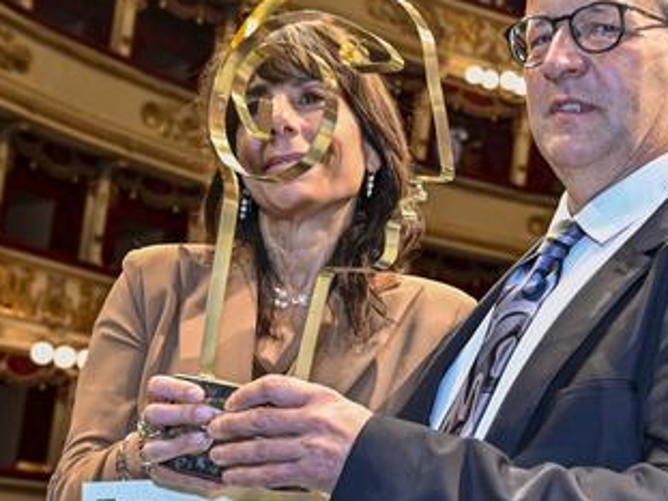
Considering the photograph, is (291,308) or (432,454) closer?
(432,454)

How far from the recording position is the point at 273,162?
219 cm

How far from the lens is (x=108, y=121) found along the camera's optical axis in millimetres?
19236

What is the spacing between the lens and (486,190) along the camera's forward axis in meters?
23.2

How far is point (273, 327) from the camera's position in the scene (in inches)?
89.9

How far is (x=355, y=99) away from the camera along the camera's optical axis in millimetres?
2292

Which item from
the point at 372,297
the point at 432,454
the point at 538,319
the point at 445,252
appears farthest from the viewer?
the point at 445,252

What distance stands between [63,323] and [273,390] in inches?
672

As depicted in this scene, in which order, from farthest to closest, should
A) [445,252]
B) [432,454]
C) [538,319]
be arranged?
[445,252] → [538,319] → [432,454]

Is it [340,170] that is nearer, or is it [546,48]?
[546,48]

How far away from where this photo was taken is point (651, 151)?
185 centimetres

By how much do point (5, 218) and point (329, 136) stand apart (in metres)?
18.0

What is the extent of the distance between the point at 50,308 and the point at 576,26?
54.8 feet

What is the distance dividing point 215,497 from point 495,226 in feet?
71.1

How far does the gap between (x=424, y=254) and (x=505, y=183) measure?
5.75 ft

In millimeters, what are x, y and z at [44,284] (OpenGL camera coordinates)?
(-3332, -412, -18035)

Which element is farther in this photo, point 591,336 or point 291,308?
point 291,308

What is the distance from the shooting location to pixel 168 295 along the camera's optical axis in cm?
229

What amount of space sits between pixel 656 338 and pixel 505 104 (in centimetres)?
2283

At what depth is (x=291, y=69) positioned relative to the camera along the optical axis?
222cm

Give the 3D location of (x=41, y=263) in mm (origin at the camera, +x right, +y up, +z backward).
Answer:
(-3344, -163, -17988)

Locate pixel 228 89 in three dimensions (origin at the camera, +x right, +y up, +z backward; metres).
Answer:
(-0.13, 0.21, -1.98)

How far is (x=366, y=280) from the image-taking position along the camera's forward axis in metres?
2.27
